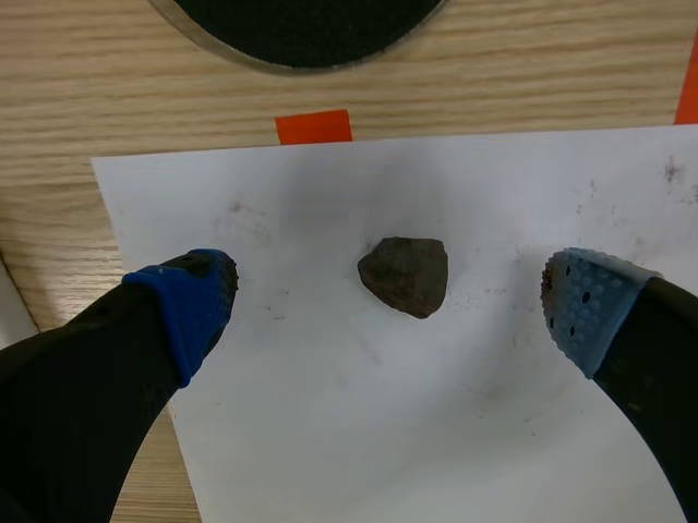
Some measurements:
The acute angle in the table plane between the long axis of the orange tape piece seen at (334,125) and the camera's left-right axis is 8°.
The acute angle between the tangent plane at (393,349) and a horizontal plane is 0°.
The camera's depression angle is 64°.
